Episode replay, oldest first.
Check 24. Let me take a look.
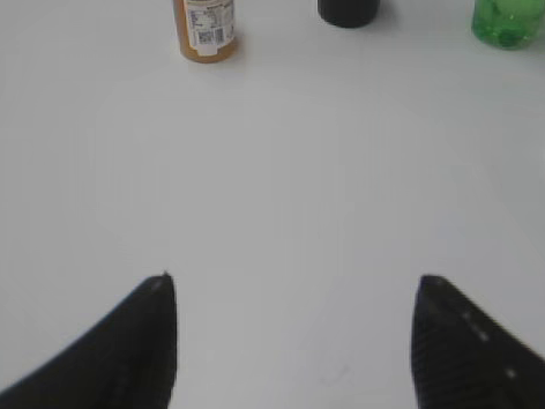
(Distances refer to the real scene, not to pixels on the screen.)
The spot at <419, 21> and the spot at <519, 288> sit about 28.7 centimetres from each other.
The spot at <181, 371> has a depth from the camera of 34.2 centimetres.
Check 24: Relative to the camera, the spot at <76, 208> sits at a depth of 40.9 centimetres.
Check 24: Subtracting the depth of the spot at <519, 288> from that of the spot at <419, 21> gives 16.7 centimetres.
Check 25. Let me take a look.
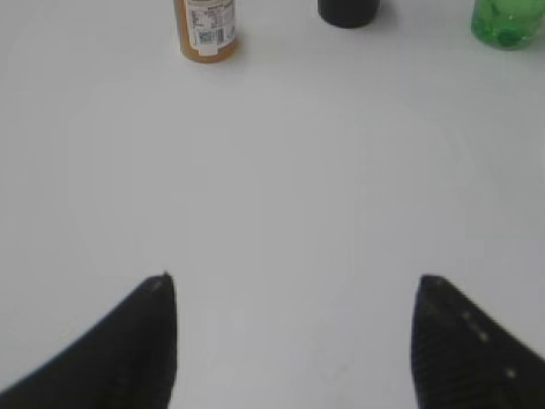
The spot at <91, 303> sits 36.8 centimetres from the camera.
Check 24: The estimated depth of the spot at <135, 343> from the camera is 9.4 centimetres.
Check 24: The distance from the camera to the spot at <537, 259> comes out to 38.8 centimetres.
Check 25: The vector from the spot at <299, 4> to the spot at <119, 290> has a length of 34.0 centimetres.
